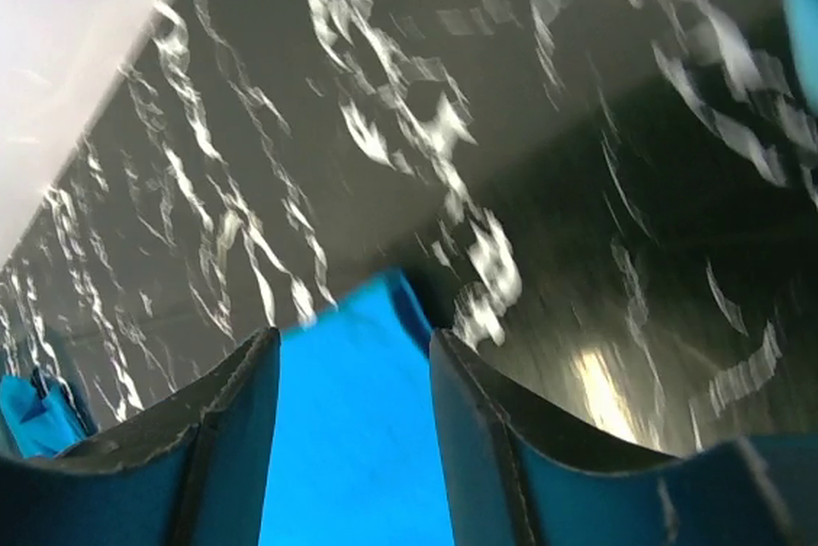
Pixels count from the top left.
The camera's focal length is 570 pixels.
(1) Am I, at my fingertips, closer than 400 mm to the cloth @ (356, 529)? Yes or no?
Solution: yes
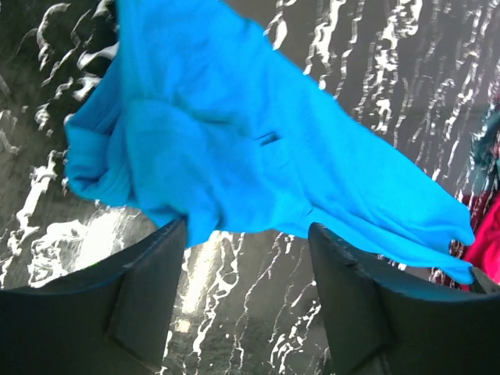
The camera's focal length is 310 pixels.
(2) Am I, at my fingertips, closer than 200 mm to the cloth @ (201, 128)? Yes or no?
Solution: yes
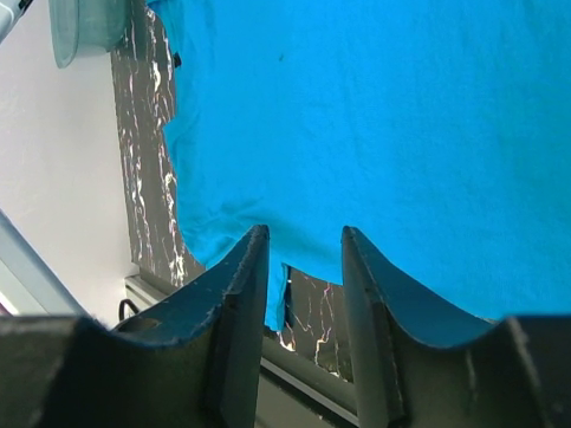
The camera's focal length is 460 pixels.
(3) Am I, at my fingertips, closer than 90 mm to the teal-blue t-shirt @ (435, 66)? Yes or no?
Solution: no
